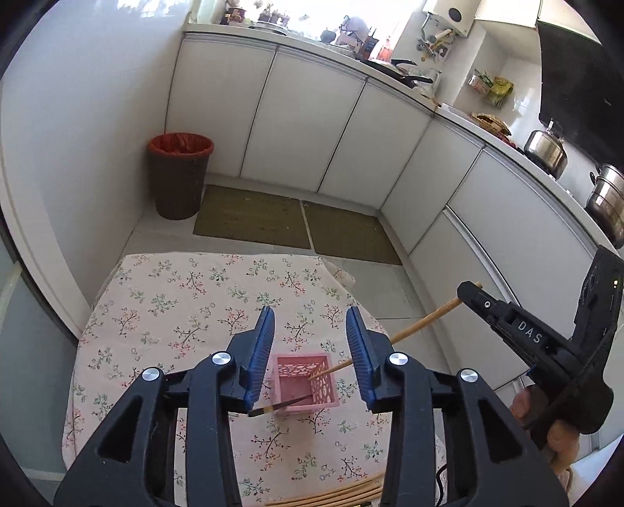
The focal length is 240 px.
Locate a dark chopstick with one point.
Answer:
[281, 406]

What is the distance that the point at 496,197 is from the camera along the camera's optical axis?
2.175 ft

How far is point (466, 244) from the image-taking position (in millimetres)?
793

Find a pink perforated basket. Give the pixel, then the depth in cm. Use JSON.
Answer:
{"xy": [304, 384], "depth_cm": 33.8}

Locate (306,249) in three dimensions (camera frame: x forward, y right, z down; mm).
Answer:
(1025, -24, -26)

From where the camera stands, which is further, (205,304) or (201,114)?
(201,114)

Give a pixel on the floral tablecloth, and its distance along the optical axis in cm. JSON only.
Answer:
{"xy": [176, 312], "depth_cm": 36.7}

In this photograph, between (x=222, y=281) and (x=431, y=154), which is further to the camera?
(x=431, y=154)

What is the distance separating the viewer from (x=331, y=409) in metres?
0.341

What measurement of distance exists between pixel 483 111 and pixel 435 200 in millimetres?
975

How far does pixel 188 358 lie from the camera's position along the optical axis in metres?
0.323

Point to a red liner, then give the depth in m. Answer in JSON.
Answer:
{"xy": [182, 144], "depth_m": 0.824}

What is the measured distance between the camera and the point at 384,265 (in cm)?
114.6

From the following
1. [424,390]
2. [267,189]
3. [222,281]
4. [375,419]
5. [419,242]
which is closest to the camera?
[424,390]

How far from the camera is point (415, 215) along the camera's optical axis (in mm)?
1086

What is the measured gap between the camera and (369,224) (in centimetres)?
136.2

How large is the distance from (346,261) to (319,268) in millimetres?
521

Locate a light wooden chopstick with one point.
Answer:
(421, 324)

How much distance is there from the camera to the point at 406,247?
113.3 cm

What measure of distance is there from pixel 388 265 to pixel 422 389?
1138 millimetres

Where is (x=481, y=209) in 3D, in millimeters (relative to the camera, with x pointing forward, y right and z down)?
(734, 636, -173)

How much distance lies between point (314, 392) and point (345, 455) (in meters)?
0.131
